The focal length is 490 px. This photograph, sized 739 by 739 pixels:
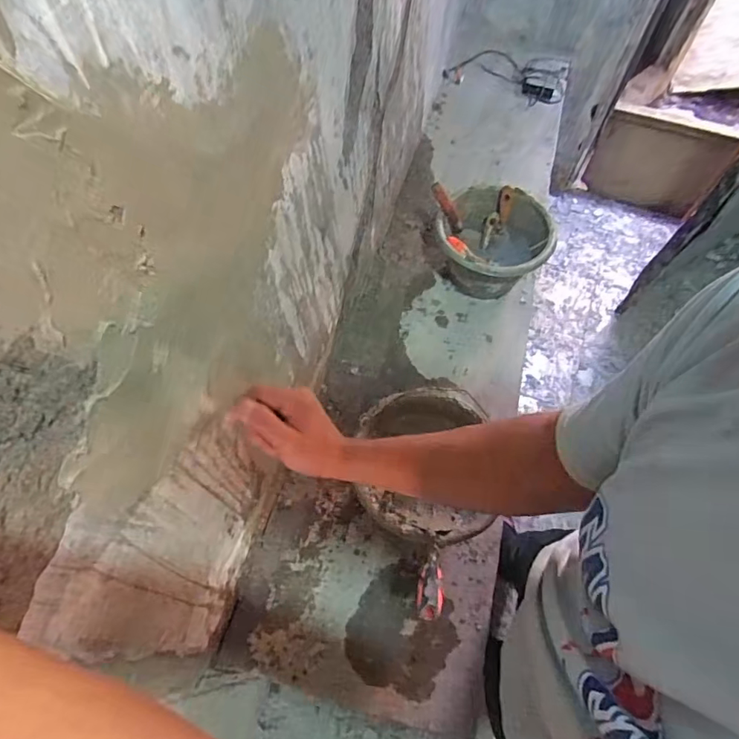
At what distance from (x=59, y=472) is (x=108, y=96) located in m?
0.279

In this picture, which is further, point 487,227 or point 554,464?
point 487,227

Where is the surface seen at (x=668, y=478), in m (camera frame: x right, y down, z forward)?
(0.161, 0.058, 0.262)

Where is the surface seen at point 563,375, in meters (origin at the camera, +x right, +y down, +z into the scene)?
(0.673, 0.019, 1.697)

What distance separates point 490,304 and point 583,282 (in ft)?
3.062

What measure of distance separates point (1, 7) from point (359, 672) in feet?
2.882

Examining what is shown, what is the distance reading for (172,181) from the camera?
429 millimetres

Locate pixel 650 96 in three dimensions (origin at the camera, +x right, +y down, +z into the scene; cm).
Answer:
(129.8, -126.0, 225.2)

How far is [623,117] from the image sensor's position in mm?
1763

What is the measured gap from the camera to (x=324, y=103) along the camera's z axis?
687 millimetres

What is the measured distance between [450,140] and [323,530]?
116.8 centimetres

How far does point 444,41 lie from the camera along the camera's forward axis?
1.475 m

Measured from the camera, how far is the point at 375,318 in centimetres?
114.6

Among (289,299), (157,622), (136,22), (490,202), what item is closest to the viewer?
(136,22)

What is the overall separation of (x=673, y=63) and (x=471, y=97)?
1.308 metres

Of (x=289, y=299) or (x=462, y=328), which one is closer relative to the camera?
(x=289, y=299)

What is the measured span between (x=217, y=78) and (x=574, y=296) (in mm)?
1684

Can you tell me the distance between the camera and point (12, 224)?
298 millimetres

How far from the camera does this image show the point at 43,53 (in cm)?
27.7

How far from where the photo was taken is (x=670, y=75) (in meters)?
2.206

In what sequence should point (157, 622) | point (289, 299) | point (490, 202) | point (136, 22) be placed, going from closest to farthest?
point (136, 22) < point (157, 622) < point (289, 299) < point (490, 202)

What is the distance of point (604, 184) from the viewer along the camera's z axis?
203.9 centimetres

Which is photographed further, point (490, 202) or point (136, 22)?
point (490, 202)
